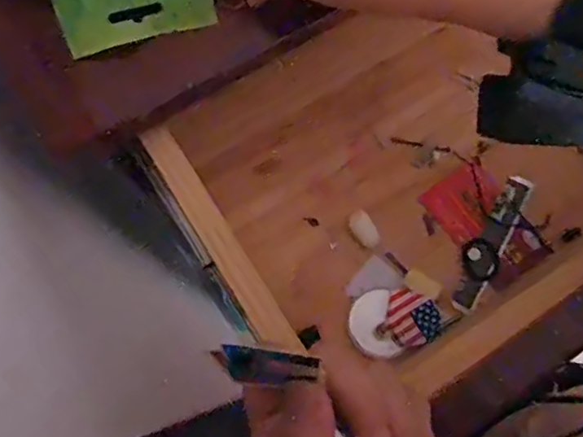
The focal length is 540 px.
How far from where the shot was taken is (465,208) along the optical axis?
39.4cm

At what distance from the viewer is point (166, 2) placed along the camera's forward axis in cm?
30.0

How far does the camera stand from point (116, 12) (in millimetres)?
299

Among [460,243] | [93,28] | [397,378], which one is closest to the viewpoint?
[93,28]

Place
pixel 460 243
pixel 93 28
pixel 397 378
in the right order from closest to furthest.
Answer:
pixel 93 28, pixel 397 378, pixel 460 243

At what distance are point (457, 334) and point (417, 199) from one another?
0.326 feet

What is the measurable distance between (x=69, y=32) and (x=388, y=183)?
0.741ft

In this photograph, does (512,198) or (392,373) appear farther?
(512,198)

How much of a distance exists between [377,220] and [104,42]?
20.8 cm

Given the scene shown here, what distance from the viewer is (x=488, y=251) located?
0.384 m

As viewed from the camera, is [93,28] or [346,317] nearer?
[93,28]

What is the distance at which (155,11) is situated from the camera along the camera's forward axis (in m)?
0.302

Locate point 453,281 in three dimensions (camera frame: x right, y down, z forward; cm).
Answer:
(11.4, 4.5, 37.8)

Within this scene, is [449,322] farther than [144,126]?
Yes

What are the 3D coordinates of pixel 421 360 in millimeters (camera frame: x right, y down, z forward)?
(85, 94, 353)

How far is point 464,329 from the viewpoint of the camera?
36.6 centimetres

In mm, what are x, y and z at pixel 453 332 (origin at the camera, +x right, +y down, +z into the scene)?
(110, 78, 364)

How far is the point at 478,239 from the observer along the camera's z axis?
386mm

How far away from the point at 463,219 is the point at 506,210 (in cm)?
3.3

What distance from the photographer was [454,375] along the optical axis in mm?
350

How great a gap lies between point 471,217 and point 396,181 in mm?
62

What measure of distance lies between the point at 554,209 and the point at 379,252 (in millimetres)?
135

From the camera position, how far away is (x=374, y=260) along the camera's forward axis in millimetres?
383
